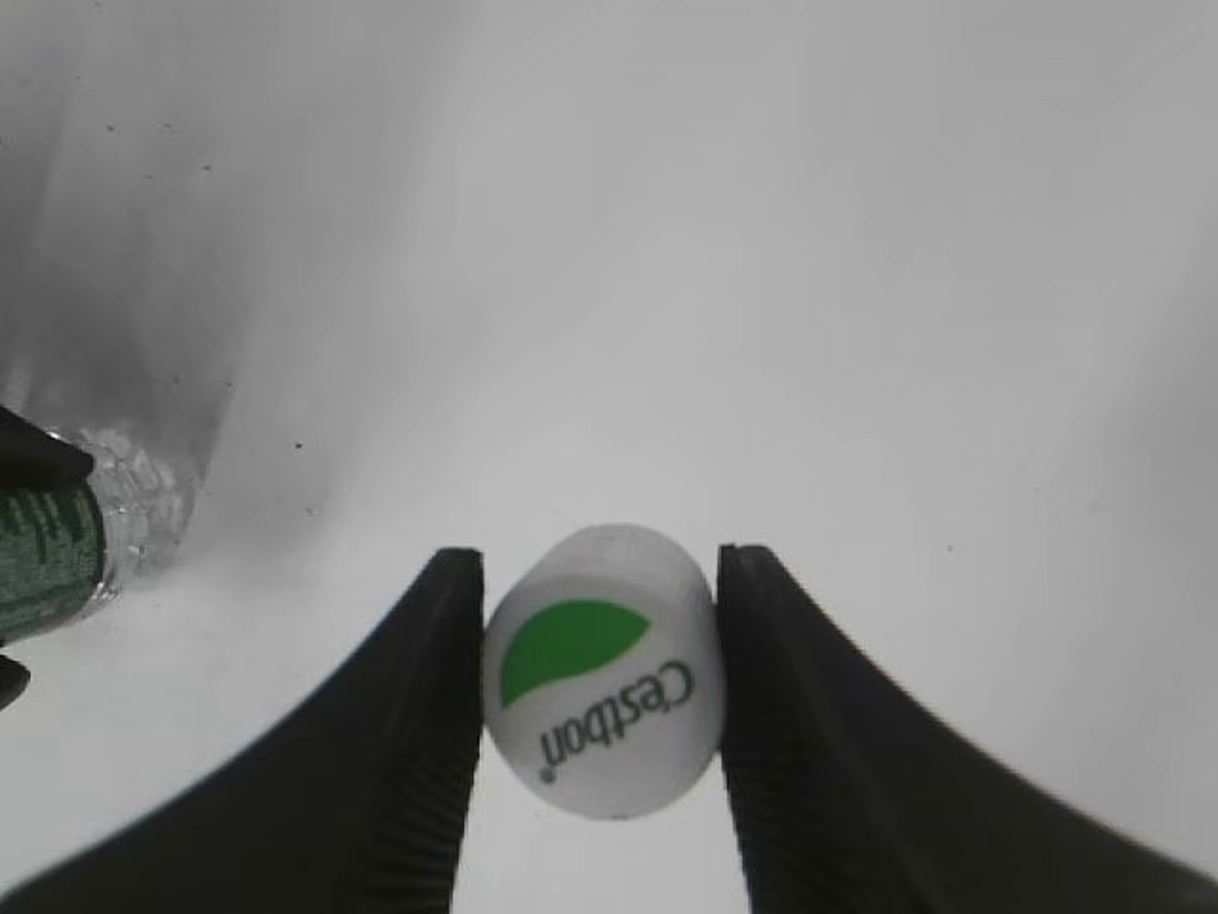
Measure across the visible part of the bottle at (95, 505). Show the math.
Physical size ≈ 5.7 cm
Edges: (95, 431), (95, 610)
Size in the image = 610 − 431 = 179 px
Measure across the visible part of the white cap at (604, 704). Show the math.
Physical size ≈ 3.6 cm
Edges: (604, 526), (604, 817)
Size in the image = 817 − 526 = 291 px
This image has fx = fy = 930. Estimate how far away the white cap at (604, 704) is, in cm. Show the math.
Depth = focal length × physical size ÷ size in the image = 930 × 3.6 ÷ 291 = 11.5 cm
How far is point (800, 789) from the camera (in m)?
0.078
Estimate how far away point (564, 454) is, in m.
0.272
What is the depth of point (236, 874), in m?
0.059
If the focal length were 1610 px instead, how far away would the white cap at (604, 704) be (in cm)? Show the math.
Depth = focal length × physical size ÷ size in the image = 1610 × 3.6 ÷ 291 = 19.9 cm
